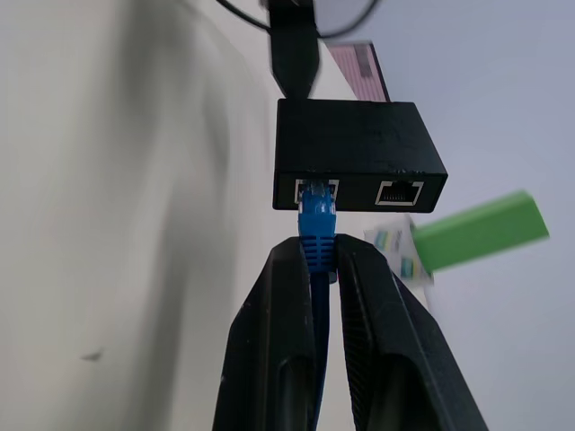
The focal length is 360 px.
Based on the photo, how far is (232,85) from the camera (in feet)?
0.926

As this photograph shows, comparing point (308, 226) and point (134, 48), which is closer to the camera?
point (308, 226)

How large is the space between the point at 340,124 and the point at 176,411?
12.7 centimetres

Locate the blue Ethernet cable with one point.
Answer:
(317,234)

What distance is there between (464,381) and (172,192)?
0.497ft

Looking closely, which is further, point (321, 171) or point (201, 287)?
point (201, 287)

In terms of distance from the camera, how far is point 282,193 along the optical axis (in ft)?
0.387

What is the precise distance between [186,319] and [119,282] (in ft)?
0.120

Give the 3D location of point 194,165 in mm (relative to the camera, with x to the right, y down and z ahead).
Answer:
(-50, -28, 203)

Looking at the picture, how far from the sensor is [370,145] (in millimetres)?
123

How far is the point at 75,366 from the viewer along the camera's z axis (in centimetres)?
11.1

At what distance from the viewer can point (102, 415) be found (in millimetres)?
112

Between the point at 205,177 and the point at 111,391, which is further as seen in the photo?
the point at 205,177

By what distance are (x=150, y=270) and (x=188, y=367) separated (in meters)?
0.044

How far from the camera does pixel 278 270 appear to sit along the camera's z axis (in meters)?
0.076

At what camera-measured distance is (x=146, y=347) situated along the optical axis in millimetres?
135

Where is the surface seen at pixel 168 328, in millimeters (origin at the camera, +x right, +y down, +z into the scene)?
(-48, 47, 147)

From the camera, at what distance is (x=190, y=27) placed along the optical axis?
0.258 m
